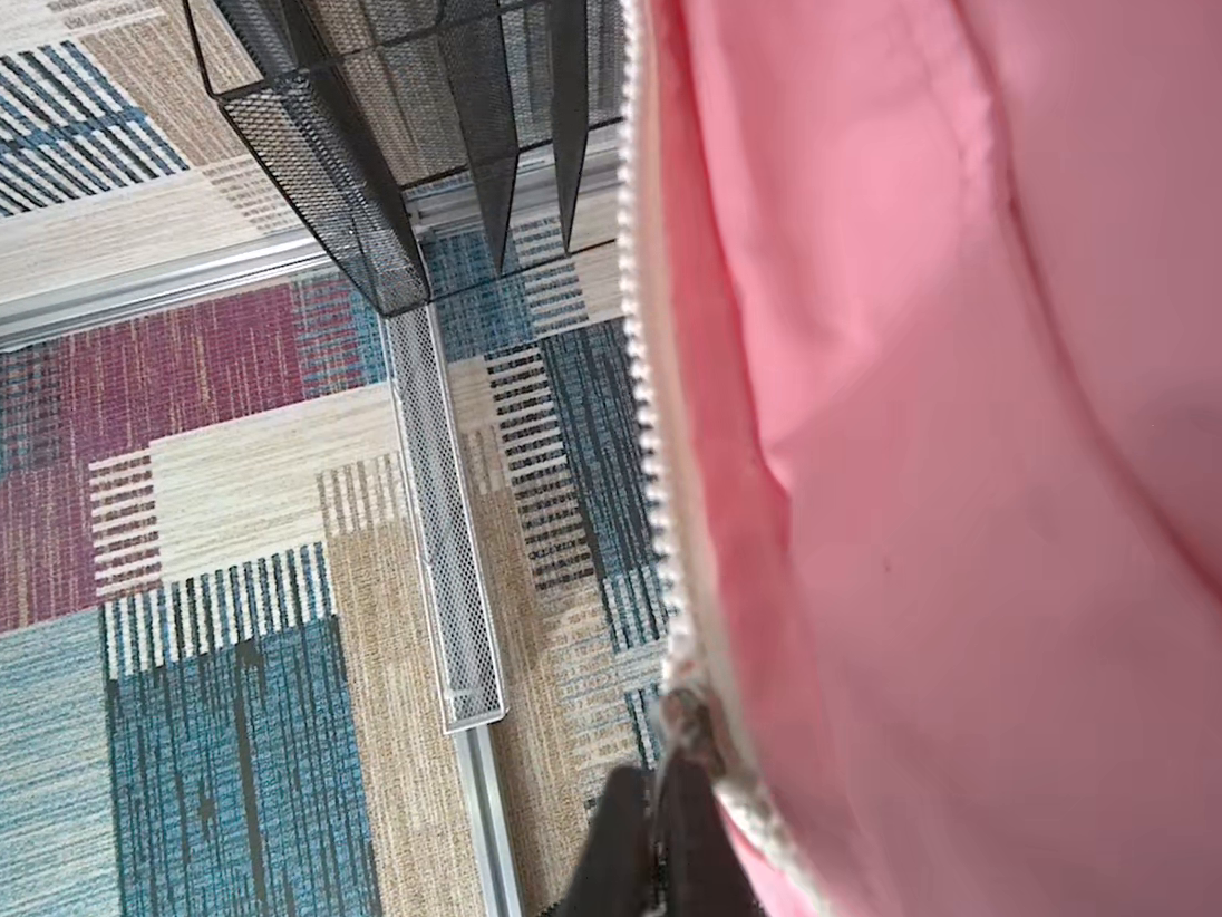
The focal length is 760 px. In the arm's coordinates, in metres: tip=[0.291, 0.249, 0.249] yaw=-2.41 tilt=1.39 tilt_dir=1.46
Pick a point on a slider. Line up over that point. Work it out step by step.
Slider: pixel (686, 714)
Going straight down, the gripper lands at: (751, 783)
Error right in the image ≈ -0.009 m
Error up in the image ≈ 0.002 m
Image right, in the arm's axes = (cos(yaw), sin(yaw)) = (cos(-2.41), sin(-2.41)) = (-0.744, -0.668)
Image up, in the arm's axes = (-sin(yaw), cos(yaw)) = (0.668, -0.744)
Move = error right × image right + error up × image up = -0.009 × (-0.744, -0.668) + 0.002 × (0.668, -0.744) = (0.008, 0.005) m
Goal = tip + move = (0.291, 0.249) + (0.008, 0.005) = (0.299, 0.254) m
Distance to move = √(0.008² + 0.005²) = 0.009 m
Lined up to begin with (within 0.02 m)? 0.009 < 0.02, so yes
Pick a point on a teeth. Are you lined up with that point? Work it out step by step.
Teeth: pixel (641, 305)
Going straight down, the gripper lands at: (751, 783)
Error right in the image ≈ -0.061 m
Error up in the image ≈ 0.007 m
Image right, in the arm's axes = (cos(yaw), sin(yaw)) = (cos(-2.41), sin(-2.41)) = (-0.744, -0.668)
Image up, in the arm's axes = (-sin(yaw), cos(yaw)) = (0.668, -0.744)
Move = error right × image right + error up × image up = -0.061 × (-0.744, -0.668) + 0.007 × (0.668, -0.744) = (0.050, 0.036) m
Goal = tip + move = (0.291, 0.249) + (0.050, 0.036) = (0.341, 0.285) m
Distance to move = √(0.050² + 0.036²) = 0.062 m
Lined up (within 0.02 m)? 0.062 ≥ 0.02, so no
